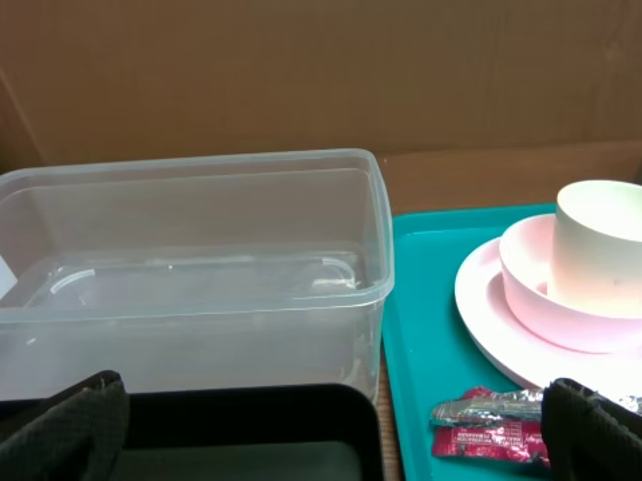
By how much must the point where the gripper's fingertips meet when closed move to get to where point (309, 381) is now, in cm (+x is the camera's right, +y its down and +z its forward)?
(-1.0, 6.0, 19.6)

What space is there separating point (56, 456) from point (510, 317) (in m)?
0.30

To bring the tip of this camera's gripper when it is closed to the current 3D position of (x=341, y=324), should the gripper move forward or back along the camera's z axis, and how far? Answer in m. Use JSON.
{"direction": "forward", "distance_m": 0.142}

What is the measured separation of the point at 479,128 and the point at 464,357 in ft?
1.27

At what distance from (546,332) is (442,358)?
0.07m

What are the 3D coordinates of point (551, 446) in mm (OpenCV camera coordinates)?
(49, 44, 90)

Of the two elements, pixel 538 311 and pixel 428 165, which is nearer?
pixel 538 311

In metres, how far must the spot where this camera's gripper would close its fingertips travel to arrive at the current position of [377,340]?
0.17

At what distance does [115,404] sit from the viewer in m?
0.09

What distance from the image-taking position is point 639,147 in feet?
1.82

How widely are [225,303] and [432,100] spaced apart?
0.46 meters

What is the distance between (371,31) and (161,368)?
44.4 cm

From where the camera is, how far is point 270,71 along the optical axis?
565 mm

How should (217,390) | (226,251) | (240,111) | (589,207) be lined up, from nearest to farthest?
(217,390)
(589,207)
(226,251)
(240,111)

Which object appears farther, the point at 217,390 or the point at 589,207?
the point at 589,207

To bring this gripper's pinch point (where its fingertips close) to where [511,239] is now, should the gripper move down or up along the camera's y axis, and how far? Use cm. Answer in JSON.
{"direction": "up", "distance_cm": 3.4}

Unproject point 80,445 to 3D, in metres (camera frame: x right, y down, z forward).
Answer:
(-0.044, 0.038, 0.081)

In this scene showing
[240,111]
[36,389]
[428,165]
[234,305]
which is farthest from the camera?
[240,111]

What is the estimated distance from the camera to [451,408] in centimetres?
24.8

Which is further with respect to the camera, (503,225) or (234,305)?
(503,225)

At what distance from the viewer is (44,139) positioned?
659mm

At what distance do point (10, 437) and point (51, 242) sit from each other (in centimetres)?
40.0

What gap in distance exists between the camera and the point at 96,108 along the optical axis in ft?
2.03

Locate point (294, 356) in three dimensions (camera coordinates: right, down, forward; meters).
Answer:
(-0.017, 0.074, 0.280)

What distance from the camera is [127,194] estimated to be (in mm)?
381

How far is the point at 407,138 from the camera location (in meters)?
0.60

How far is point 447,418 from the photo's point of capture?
245 millimetres
